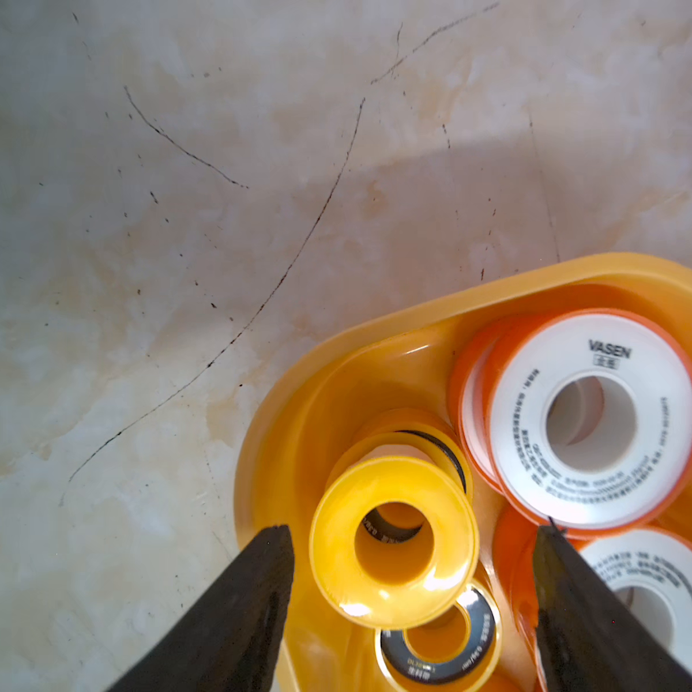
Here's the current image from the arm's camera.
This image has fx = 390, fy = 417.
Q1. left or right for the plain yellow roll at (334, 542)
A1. Left

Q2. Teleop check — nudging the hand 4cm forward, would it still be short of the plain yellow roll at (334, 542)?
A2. No

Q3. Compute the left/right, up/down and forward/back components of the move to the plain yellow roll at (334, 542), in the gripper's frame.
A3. Left: 2.2cm, down: 2.6cm and forward: 2.1cm

